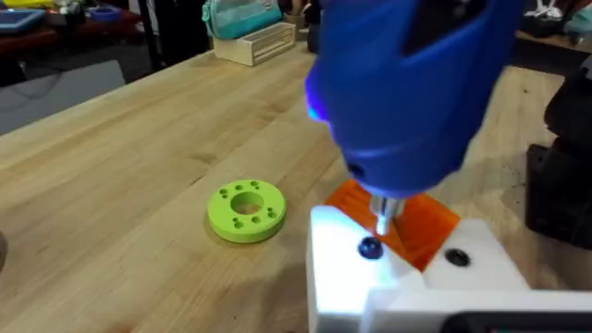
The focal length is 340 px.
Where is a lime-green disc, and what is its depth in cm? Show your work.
Pixel: (247, 203)
Opposite edges: (207, 211), (285, 211)
Size in the image = 285 - 207 = 78 px
True size ≈ 8.6 cm
Depth = focal length · true size / size in the image = 340 · 8.6 / 78 = 37.5 cm
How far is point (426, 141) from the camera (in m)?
0.11
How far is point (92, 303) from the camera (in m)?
0.30
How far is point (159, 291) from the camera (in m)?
0.31
